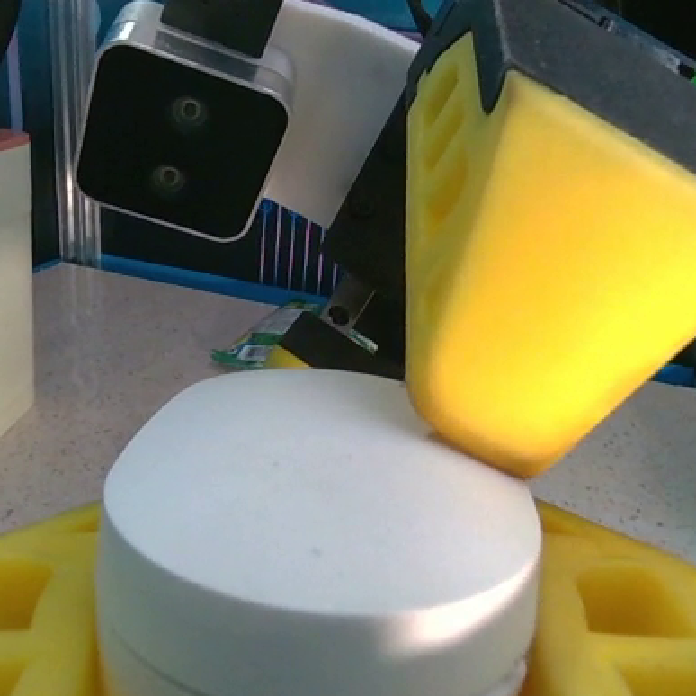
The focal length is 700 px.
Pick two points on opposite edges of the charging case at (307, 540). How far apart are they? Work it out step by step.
Physical size ≈ 3.5 cm
Edge pixels: (99, 540), (540, 540)
Size in pixels = 540 − 99 = 441 px
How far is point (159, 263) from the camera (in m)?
0.893
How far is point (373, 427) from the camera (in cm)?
7.4
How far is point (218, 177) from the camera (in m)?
0.153
